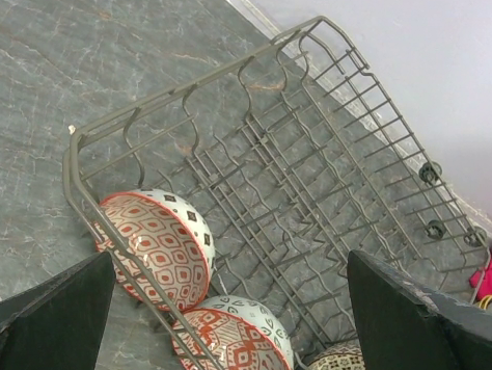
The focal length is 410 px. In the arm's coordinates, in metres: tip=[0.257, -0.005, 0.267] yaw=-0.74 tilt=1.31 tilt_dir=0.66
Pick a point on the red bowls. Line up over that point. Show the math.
Red bowls: pixel (161, 244)
Spot straight below the gripper: (70, 325)
Error right in the picture ≈ 0.052 m
Error up in the picture ≈ 0.064 m
Picture right, in the arm's axes = (cos(yaw), sin(yaw)) = (cos(-0.74), sin(-0.74)) = (0.738, -0.674)
Picture up, in the arm's axes = (-sin(yaw), cos(yaw)) = (0.674, 0.738)
Move = error right × picture right + error up × picture up = 0.052 × (0.738, -0.674) + 0.064 × (0.674, 0.738) = (0.082, 0.012) m
New position = tip + move = (0.257, -0.005) + (0.082, 0.012) = (0.339, 0.007) m
Length of the move = √(0.082² + 0.012²) = 0.083 m
Lined up before moving (within 0.02 m)? 0.083 ≥ 0.02, so no
